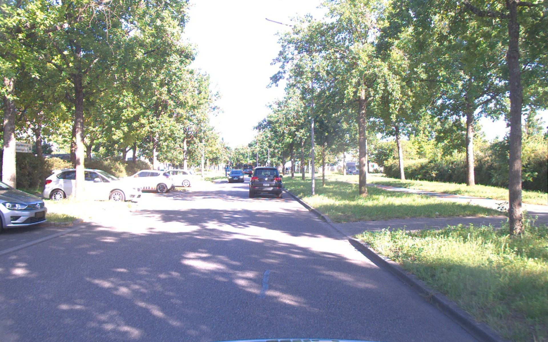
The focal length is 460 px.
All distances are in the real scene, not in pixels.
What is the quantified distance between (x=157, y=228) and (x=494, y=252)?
824cm

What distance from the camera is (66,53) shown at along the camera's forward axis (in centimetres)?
1763

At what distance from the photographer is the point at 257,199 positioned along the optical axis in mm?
22121

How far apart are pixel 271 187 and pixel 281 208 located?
265 inches

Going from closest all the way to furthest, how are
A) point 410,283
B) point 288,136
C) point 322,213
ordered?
1. point 410,283
2. point 322,213
3. point 288,136

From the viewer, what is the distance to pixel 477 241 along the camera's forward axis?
756 cm

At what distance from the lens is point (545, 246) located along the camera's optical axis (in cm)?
717

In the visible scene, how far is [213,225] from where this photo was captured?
489 inches

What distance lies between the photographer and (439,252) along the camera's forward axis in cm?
693

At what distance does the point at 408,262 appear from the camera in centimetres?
697

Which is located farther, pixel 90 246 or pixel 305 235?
pixel 305 235

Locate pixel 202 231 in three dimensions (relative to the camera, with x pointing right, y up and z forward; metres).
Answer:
(-1.85, -1.47, 11.21)

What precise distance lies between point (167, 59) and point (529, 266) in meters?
17.1

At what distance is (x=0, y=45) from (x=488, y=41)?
9.76 meters

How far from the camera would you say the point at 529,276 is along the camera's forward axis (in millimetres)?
5527

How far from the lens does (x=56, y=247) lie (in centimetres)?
943

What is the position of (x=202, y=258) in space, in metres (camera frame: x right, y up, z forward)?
(-1.30, -1.47, 7.86)

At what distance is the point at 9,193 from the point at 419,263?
1001cm

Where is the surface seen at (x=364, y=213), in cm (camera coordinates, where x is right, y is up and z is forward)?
(263, -132, 1402)

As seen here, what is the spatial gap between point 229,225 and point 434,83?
11171 mm

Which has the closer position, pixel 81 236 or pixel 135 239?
pixel 135 239

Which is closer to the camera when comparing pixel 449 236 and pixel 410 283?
pixel 410 283

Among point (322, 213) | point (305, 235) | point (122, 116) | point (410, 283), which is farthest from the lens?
point (122, 116)
